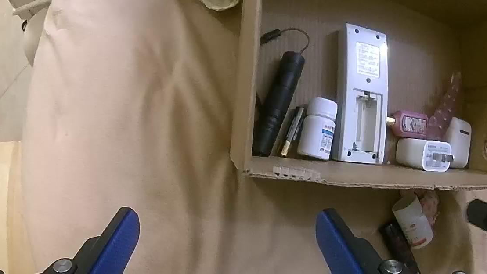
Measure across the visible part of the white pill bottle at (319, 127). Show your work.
Actual size ≈ 2.6 cm
Opposite edges: (302, 124), (335, 131)
Size in the image = √((335 − 302)² + (131 − 124)²) = 34 px
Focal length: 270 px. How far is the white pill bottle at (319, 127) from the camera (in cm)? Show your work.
Distance from the camera = focal length × actual size ÷ size in the image = 270 × 2.6 ÷ 34 = 20.6 cm
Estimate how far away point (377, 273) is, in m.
0.067
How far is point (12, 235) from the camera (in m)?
0.455
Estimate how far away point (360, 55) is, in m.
0.204
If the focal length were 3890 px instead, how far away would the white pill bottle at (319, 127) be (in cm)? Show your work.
Distance from the camera = focal length × actual size ÷ size in the image = 3890 × 2.6 ÷ 34 = 297.5 cm
